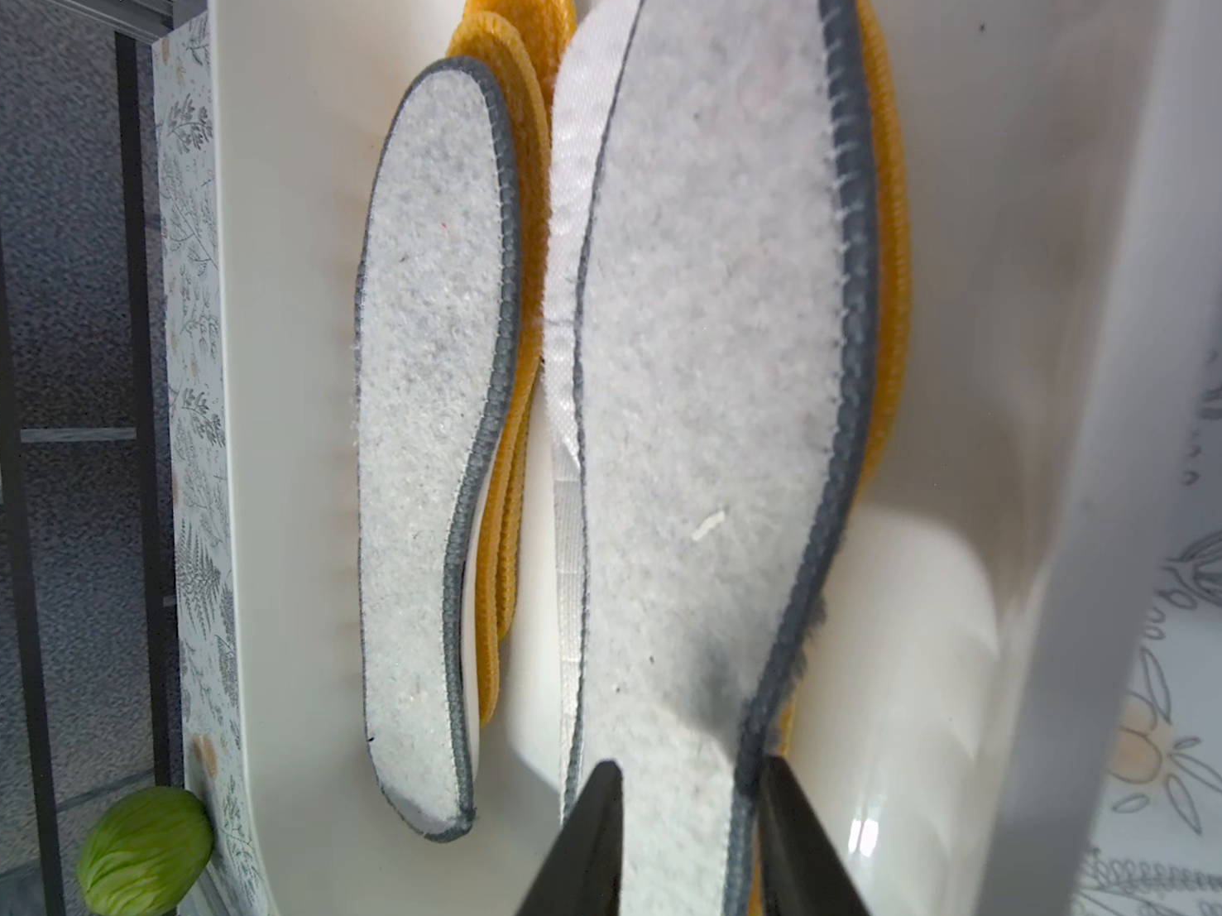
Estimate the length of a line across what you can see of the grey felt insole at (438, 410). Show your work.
True size ≈ 25.3 cm
Edges: (438, 62), (438, 840)
Apparent size = 840 - 62 = 778 px
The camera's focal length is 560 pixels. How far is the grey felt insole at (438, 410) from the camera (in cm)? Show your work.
Distance = focal length × true size / apparent size = 560 × 25.3 / 778 = 18.2 cm
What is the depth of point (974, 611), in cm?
12.3
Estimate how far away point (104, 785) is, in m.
0.58
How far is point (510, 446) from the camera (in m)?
0.18
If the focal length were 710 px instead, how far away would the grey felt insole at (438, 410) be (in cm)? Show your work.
Distance = focal length × true size / apparent size = 710 × 25.3 / 778 = 23.1 cm
